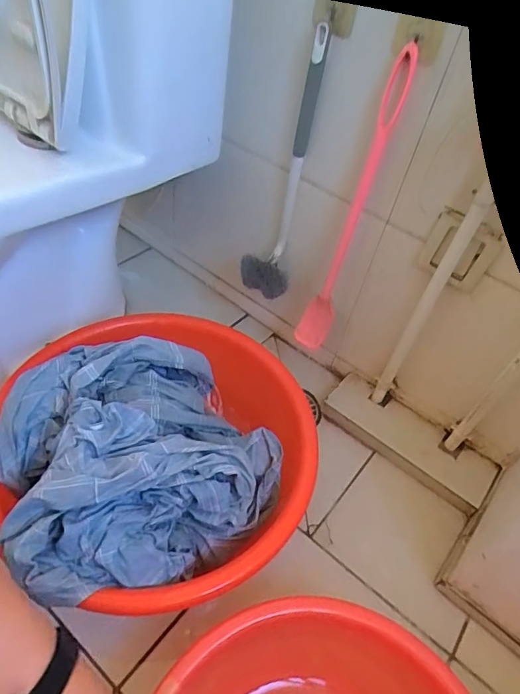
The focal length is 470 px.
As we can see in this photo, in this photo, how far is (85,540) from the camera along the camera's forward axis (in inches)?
19.18

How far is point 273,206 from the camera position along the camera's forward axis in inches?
31.74

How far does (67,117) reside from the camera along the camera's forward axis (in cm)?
64.8

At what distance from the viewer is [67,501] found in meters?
0.471

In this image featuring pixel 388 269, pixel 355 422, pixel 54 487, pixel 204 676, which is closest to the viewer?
pixel 54 487

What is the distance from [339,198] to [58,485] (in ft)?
1.792

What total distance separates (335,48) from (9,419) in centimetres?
63.2

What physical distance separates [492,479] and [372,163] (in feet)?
1.778

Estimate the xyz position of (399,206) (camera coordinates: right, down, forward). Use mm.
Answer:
(199, -200, 663)

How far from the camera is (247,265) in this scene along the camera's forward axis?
820mm

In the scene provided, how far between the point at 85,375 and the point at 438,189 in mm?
505

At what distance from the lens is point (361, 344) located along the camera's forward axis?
0.867 metres

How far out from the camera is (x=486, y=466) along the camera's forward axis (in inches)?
31.02

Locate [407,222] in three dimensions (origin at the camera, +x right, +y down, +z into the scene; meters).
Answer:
(0.211, -0.178, 0.667)

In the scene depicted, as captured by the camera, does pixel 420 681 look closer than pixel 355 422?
Yes

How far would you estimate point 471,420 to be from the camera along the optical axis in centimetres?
75.7

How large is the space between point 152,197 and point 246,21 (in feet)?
1.331

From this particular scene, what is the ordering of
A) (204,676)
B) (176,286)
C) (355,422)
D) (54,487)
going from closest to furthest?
(54,487), (204,676), (355,422), (176,286)

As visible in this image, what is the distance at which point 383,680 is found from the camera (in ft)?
1.714

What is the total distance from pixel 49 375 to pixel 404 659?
0.525 m

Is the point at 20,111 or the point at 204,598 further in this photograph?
the point at 20,111

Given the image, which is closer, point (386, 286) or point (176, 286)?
point (386, 286)

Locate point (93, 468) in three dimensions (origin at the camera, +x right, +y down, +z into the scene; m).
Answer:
(-0.172, 0.125, 0.483)
